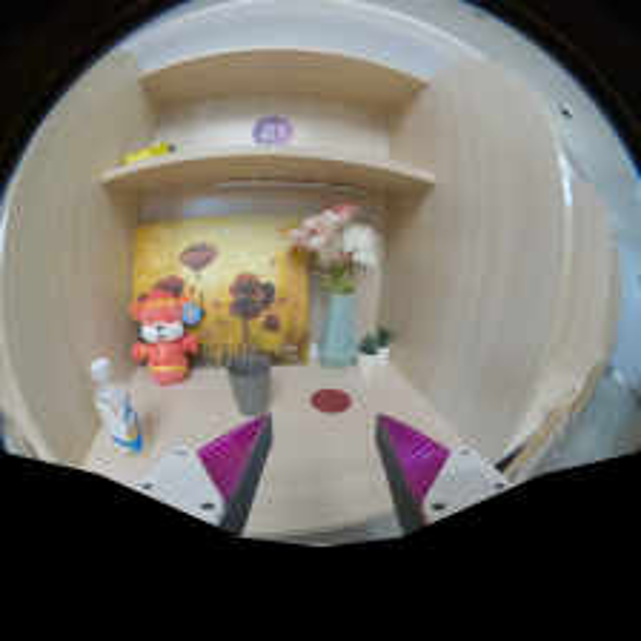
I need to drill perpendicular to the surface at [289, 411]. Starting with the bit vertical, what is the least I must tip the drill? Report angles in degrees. around 0 degrees
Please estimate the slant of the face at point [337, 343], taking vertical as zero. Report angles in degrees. around 2 degrees
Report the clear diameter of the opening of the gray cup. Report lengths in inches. around 3 in
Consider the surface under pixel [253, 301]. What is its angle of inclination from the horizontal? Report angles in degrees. around 77 degrees
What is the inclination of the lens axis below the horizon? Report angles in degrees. around 19 degrees
